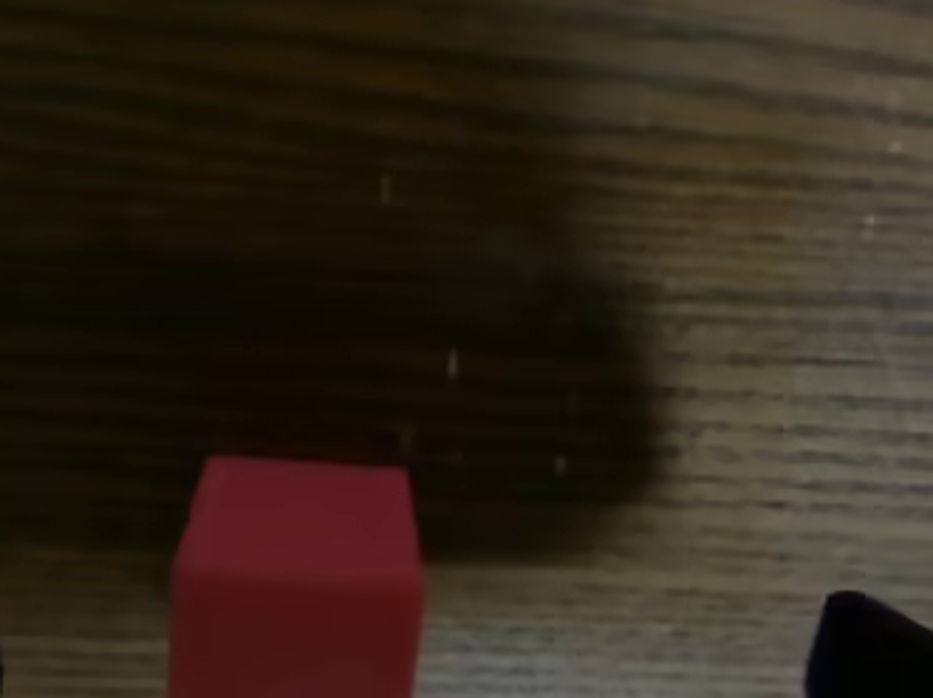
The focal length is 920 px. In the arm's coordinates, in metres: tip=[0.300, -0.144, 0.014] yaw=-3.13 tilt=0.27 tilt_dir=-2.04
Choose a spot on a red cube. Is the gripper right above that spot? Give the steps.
Red cube: at (295, 560)
Spot straight below the gripper: (395, 646)
Offset right in the picture ~ -0.010 m
Offset up in the picture ~ 0.010 m
Picture right, in the arm's axes = (cos(yaw), sin(yaw)) = (cos(-3.13), sin(-3.13)) = (-1.000, -0.012)
Picture up, in the arm's axes = (-sin(yaw), cos(yaw)) = (0.012, -1.000)
Move = offset right * picture right + offset up * picture up = -0.010 * (-1.000, -0.012) + 0.010 * (0.012, -1.000) = (0.010, -0.010) m
Target = tip + move = (0.300, -0.144) + (0.010, -0.010) = (0.310, -0.154) m
Distance to move = sqrt(0.010**2 + (-0.010)**2) = 0.014 m
Lined up (within 0.02 m)? 0.014 < 0.02, so yes
